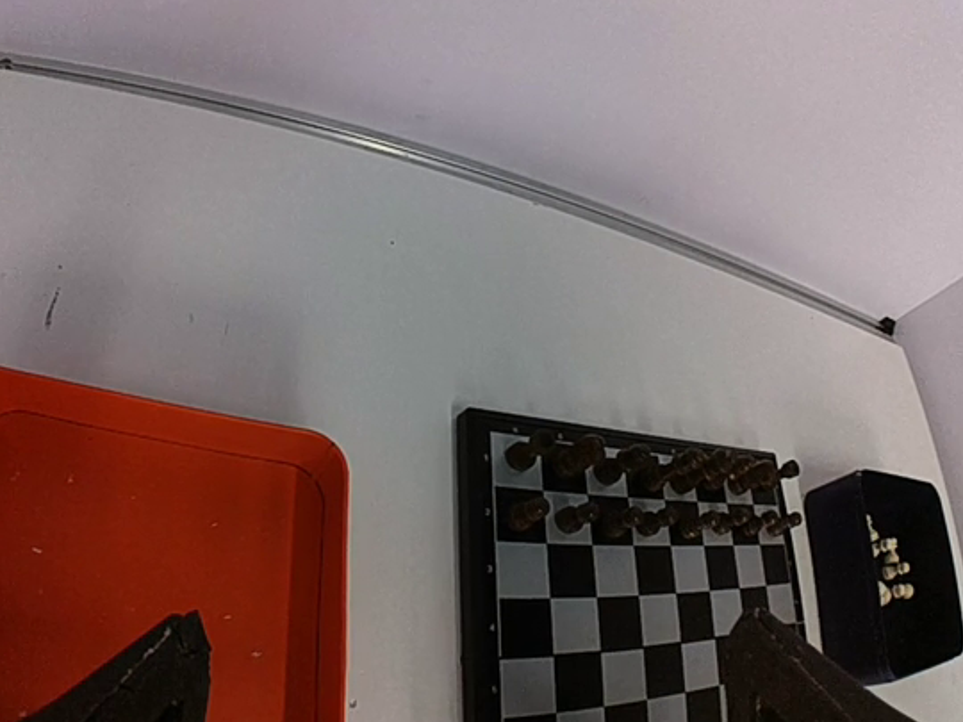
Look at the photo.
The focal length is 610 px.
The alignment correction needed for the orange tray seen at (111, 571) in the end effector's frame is 16.6 cm left and 10.9 cm down.
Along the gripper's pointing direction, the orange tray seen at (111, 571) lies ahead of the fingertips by 10.5 cm.
